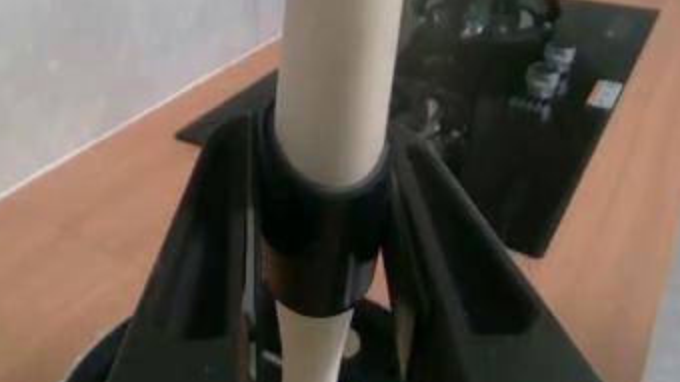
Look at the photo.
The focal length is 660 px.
[INFO] point x=199, y=117 distance from viewpoint: 83 centimeters
[INFO] farther from camera (point x=623, y=75 vs point x=159, y=157): point x=623, y=75
[INFO] less depth (point x=621, y=339 vs point x=307, y=293): point x=307, y=293
[INFO] depth diff point x=125, y=69 - point x=155, y=191: 11 centimeters
